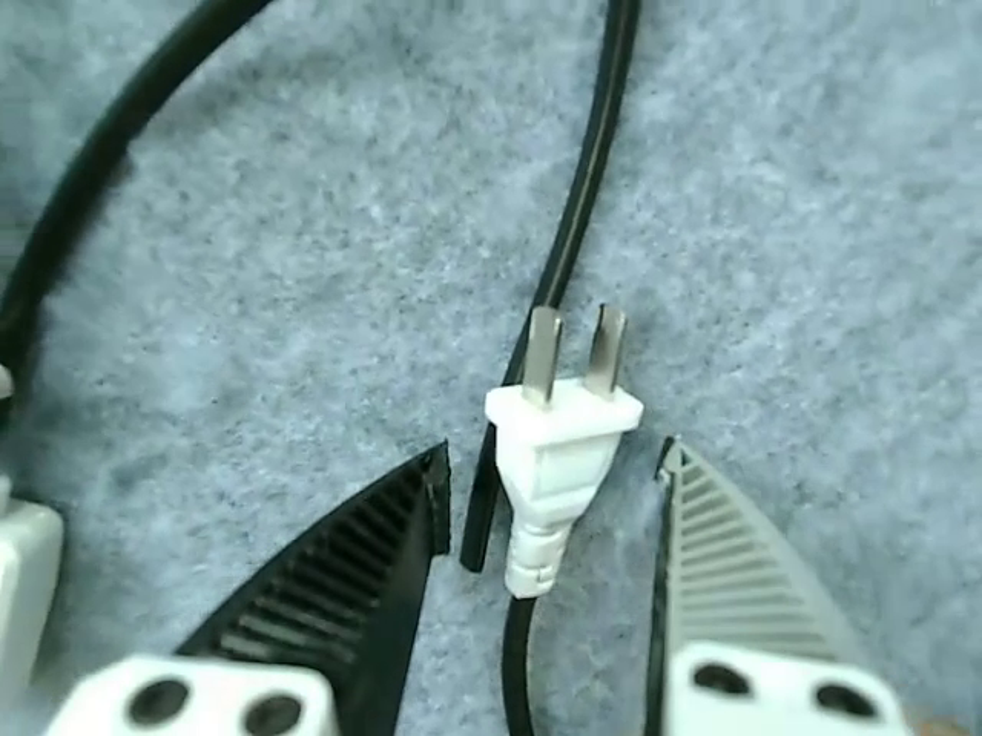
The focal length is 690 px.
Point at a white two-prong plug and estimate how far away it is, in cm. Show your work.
Position in the image: (560, 428)
Opposite edges: (485, 410), (606, 474)
Size in the image = sqrt((606 - 485)**2 + (474 - 410)**2) = 137 px
Actual size ~ 2.2 cm
Depth = focal length * actual size / size in the image = 690 * 2.2 / 137 = 11.1 cm
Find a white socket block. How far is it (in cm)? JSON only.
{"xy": [32, 529], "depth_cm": 12.6}
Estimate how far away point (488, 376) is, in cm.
12.0
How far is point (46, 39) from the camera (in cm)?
10.1
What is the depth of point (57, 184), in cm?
10.8
